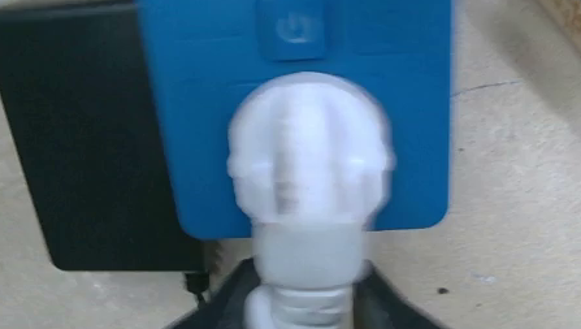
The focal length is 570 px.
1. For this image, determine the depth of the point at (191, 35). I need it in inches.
4.1
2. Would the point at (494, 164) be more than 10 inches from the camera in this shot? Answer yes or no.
no
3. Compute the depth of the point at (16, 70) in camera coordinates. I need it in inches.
5.3
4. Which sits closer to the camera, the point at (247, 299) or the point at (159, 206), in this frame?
point at (247, 299)
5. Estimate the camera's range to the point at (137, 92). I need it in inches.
5.2
